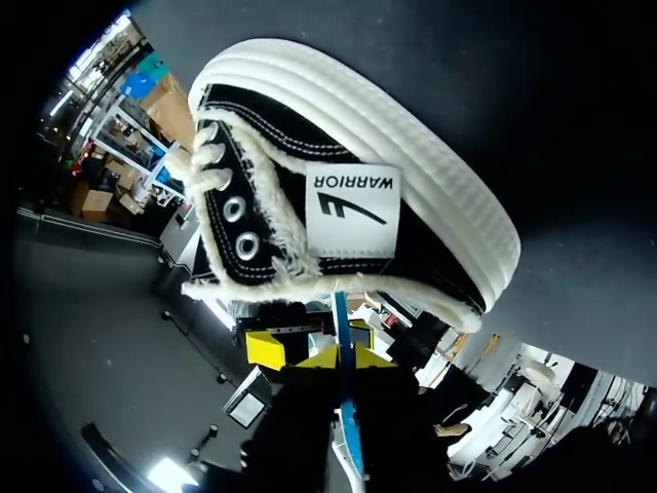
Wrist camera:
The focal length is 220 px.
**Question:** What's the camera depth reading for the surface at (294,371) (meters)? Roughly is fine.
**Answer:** 0.08 m

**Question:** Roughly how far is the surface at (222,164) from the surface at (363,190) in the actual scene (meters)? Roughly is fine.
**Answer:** 0.07 m

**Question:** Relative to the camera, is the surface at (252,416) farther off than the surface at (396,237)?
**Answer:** Yes

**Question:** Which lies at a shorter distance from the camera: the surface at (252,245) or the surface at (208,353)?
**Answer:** The surface at (252,245)

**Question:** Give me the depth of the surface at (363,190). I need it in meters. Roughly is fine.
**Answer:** 0.08 m

